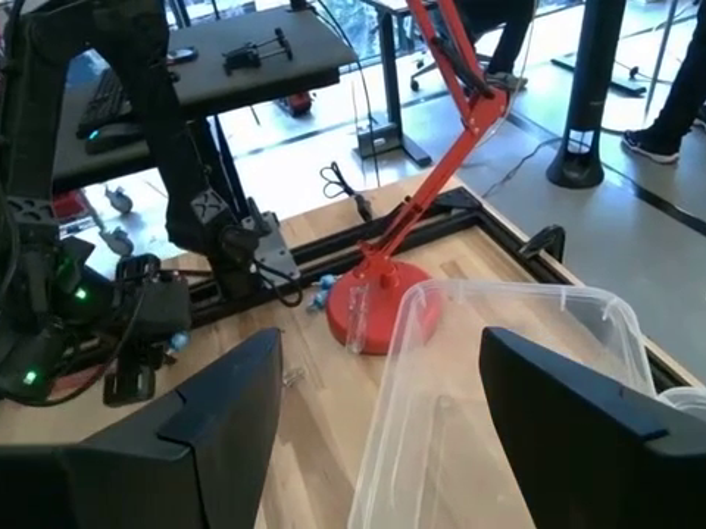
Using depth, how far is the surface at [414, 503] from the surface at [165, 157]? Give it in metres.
~0.432 m.

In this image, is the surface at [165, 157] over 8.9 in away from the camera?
Yes.

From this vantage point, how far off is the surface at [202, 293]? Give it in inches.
~27.2 in.

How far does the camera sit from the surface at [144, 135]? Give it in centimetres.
~49.6 cm.

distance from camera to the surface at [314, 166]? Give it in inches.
~106.2 in.

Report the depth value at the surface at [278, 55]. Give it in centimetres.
~104.3 cm.

